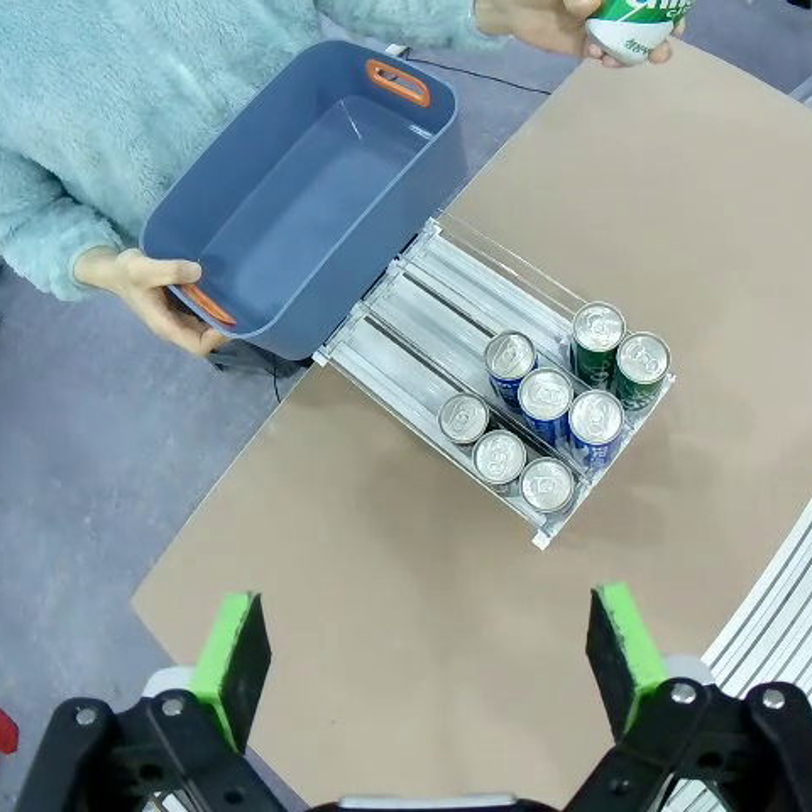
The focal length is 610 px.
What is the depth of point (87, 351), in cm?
201.9
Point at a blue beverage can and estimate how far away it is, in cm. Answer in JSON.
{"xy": [545, 389], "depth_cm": 56.1}
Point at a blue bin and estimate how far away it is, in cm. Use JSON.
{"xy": [296, 210], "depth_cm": 63.1}
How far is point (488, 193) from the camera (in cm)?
79.2
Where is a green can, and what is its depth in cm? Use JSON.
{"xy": [598, 322], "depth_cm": 56.8}
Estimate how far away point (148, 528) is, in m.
1.769
